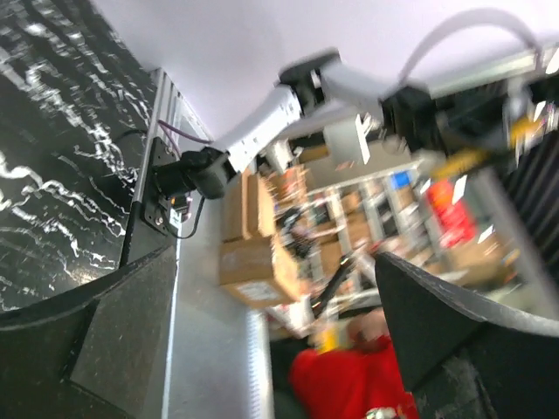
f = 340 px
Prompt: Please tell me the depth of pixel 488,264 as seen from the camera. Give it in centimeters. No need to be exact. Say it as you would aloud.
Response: three hundred forty-six centimetres

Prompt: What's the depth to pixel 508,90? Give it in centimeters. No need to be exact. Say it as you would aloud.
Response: forty centimetres

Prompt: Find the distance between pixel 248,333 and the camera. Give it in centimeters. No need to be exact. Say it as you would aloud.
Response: ninety-one centimetres

